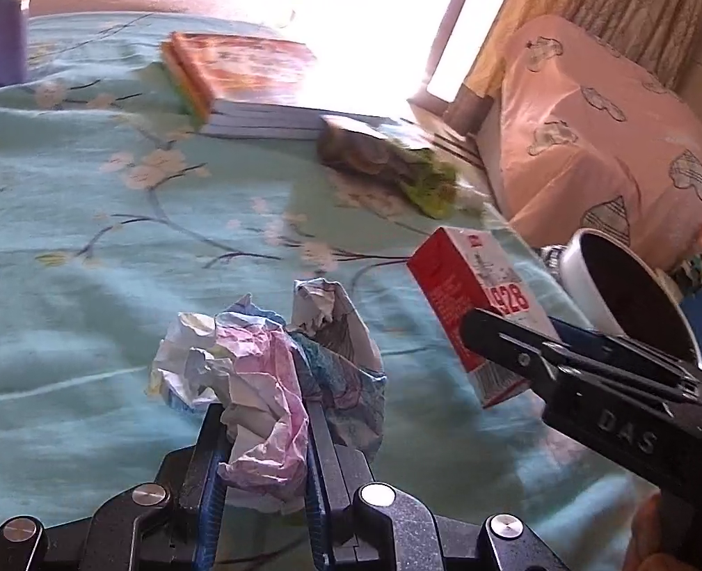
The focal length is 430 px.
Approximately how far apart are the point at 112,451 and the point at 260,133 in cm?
25.0

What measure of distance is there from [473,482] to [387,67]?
2824 mm

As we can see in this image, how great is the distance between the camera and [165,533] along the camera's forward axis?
6.4cm

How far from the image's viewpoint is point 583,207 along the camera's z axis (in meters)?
1.190

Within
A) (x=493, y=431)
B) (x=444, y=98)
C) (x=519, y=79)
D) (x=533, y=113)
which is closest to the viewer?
(x=493, y=431)

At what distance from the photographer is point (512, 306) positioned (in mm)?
202

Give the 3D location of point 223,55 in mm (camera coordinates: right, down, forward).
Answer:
(-106, -214, 342)

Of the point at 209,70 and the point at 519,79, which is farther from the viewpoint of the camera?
the point at 519,79

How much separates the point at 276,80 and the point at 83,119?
16.4 centimetres

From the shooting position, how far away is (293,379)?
0.105 meters

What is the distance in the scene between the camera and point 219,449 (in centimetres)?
8.9

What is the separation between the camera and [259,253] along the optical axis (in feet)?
0.749

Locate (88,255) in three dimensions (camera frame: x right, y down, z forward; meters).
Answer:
(-0.127, -0.016, 0.181)

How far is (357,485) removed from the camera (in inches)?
3.26

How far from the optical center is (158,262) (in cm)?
19.6

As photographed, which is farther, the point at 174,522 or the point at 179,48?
the point at 179,48

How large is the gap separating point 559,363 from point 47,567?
0.160 m

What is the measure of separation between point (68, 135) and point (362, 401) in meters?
0.261

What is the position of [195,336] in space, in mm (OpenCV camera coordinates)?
(-40, 13, 107)

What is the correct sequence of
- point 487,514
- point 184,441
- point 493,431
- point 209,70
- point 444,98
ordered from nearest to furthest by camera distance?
point 184,441
point 487,514
point 493,431
point 209,70
point 444,98

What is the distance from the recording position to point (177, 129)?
0.279 meters

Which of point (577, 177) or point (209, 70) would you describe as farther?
point (577, 177)

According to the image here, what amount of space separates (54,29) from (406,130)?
0.445 metres
